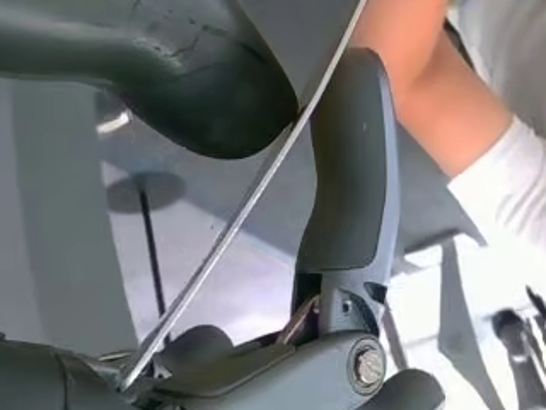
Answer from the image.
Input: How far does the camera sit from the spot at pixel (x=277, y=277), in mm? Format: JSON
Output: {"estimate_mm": 3383}
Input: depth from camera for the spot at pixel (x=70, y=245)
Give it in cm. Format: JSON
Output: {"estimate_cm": 123.6}
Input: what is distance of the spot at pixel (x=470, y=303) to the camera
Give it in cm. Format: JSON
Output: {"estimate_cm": 321.4}
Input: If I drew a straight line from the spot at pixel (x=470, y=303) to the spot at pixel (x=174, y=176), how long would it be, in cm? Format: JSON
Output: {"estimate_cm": 154.4}
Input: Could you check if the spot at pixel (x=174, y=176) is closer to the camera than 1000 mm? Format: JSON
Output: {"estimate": false}
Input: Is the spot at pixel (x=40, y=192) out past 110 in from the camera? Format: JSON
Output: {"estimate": false}
